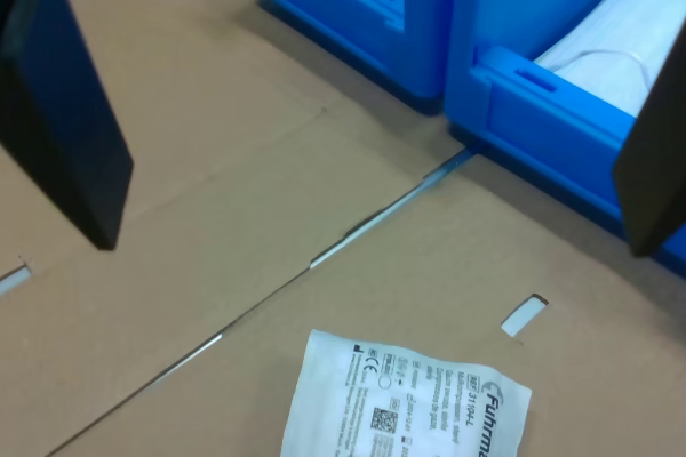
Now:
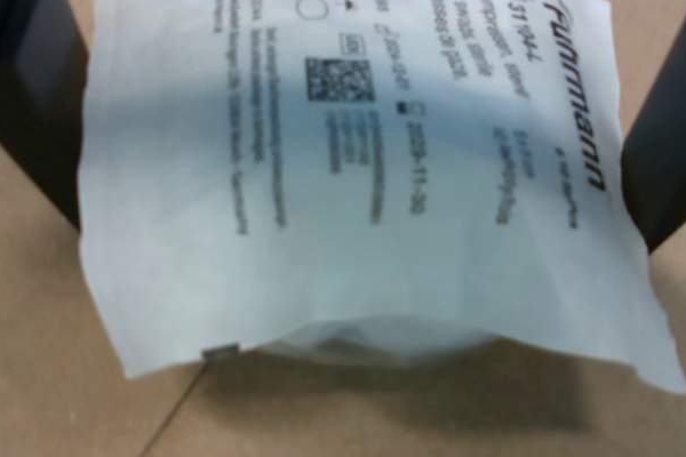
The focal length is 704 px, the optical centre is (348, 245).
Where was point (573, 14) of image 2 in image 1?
[504, 398]
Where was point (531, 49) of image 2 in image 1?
[469, 419]
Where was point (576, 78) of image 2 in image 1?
[489, 434]
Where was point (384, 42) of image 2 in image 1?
[407, 405]
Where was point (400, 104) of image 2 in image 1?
[403, 437]
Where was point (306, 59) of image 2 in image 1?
[375, 408]
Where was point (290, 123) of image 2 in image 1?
[361, 435]
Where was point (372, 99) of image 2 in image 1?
[393, 432]
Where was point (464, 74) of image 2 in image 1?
[434, 427]
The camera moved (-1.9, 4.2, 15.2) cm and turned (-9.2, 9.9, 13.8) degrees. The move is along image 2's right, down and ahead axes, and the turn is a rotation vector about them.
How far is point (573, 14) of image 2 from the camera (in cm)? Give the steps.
Match in image 1: (504, 398)
Lens distortion: small
Without the rotation = (504, 398) rotated by (9.2, -9.9, -13.8) degrees = (396, 256)
Parallax in y = 256 − 14 = 242 px
Pixels from centre = 256 − 245 = 11 px
Depth = (focal length × move down − pixels from centre × move ahead) / parallax = (704 × 4.2 − 11 × 15.2) / 242 = (2956.8 − 167.2) / 242 = 2789.6 / 242 = 11.5 cm
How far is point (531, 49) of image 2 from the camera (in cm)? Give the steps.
Match in image 1: (469, 419)
Lens distortion: small
Without the rotation = (469, 419) rotated by (9.2, -9.9, -13.8) degrees = (369, 283)
Parallax in y = 283 − 49 = 234 px
Pixels from centre = 283 − 245 = 38 px
Depth = (focal length × move down − pixels from centre × move ahead) / parallax = (704 × 4.2 − 38 × 15.2) / 234 = (2956.8 − 577.6) / 234 = 2379.2 / 234 = 10.2 cm
